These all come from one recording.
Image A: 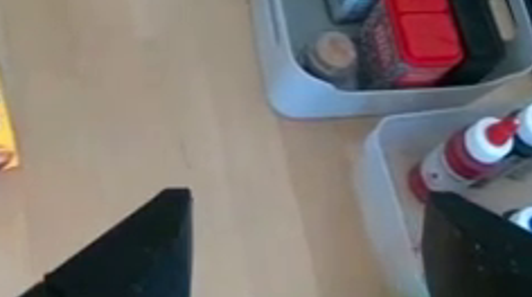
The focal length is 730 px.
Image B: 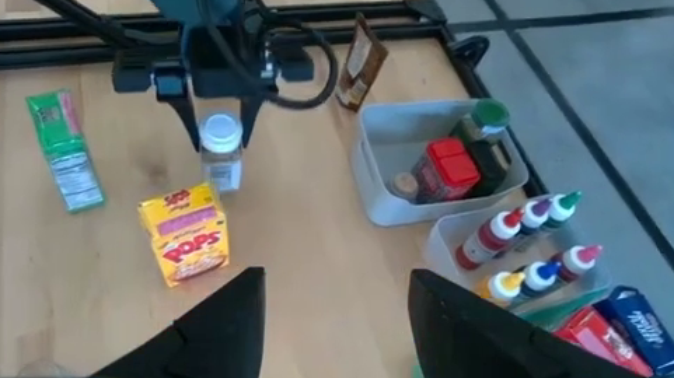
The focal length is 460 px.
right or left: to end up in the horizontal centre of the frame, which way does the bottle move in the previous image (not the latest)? left
